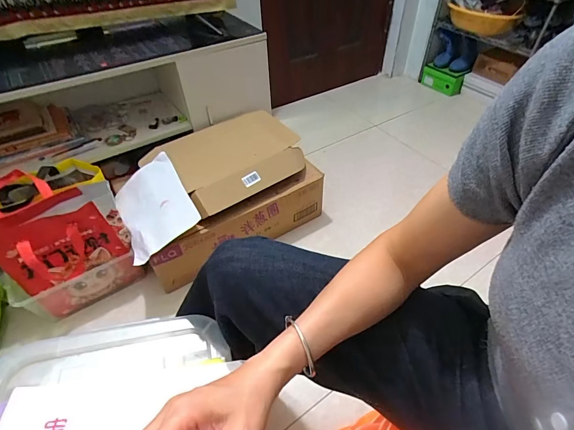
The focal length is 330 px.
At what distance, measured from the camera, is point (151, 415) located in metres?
0.437

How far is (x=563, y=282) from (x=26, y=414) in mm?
575

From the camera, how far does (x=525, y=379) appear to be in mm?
220

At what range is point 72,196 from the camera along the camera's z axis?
2.700ft

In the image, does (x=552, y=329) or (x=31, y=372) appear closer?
(x=552, y=329)

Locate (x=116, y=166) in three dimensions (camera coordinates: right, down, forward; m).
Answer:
(-0.570, -0.165, 1.156)

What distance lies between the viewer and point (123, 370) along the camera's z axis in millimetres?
489

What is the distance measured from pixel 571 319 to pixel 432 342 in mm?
212

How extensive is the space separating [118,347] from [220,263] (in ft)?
0.760

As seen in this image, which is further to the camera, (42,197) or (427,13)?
(427,13)

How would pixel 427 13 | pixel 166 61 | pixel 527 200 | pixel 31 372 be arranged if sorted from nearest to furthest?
pixel 527 200 < pixel 31 372 < pixel 166 61 < pixel 427 13

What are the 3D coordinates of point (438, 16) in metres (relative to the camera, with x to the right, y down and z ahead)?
(0.770, -1.004, 1.640)

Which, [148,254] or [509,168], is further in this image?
[148,254]

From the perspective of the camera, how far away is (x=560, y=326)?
0.197 meters

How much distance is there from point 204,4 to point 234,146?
42.5cm

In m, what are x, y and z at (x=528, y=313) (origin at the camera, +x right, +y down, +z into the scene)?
(0.166, 0.067, 0.218)

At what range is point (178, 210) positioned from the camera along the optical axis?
2.861 ft

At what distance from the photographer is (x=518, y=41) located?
141.5cm

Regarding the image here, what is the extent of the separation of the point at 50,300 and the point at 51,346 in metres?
0.429

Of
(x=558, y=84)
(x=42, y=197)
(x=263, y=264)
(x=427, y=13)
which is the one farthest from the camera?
(x=427, y=13)

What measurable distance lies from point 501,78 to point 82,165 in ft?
6.298

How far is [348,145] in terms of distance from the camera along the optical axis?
5.008 ft

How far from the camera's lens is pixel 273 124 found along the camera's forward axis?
41.97 inches
